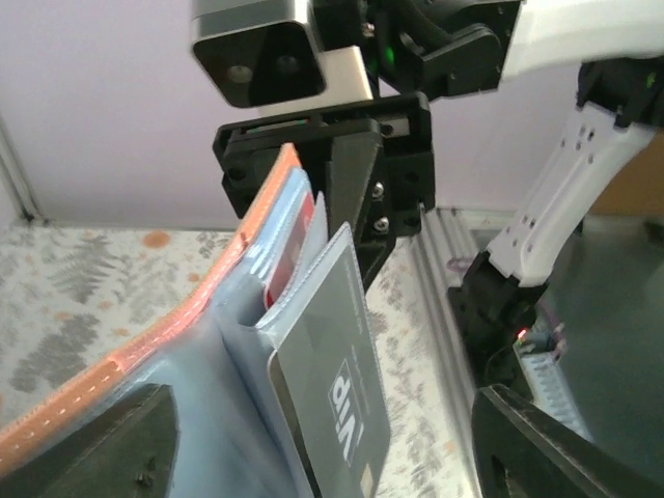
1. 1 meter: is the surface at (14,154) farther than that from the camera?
no
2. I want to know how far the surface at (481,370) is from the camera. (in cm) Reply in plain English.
The surface at (481,370) has a depth from the camera of 59.7 centimeters.
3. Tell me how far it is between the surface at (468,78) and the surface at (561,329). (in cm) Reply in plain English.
Measured in 3D, the distance from the surface at (468,78) to the surface at (561,329) is 51.3 centimeters.
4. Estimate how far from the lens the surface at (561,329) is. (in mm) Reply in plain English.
The distance between the lens and the surface at (561,329) is 658 millimeters.
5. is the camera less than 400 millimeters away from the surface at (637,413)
no
